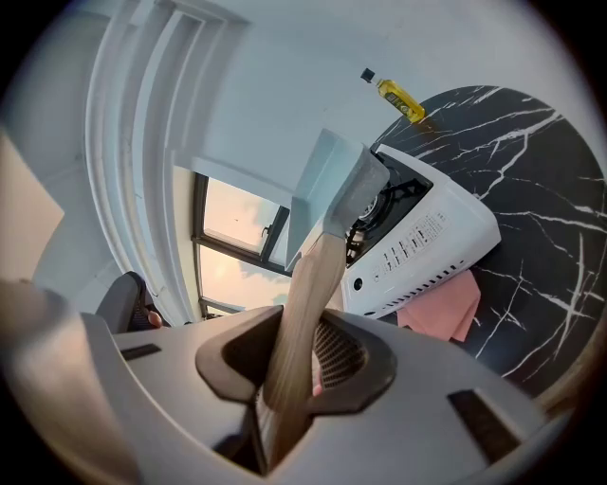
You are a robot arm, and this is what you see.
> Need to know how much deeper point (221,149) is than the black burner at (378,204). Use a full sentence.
Compared with the black burner at (378,204), point (221,149) is farther from the lens by 0.520 metres.
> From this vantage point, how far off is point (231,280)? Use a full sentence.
The distance from the camera to point (231,280) is 2.087 metres.
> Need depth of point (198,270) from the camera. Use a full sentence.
The camera's distance to point (198,270) comes out to 1.923 metres.
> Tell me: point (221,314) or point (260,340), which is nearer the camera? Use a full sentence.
Between point (221,314) and point (260,340), the one closer to the camera is point (260,340).
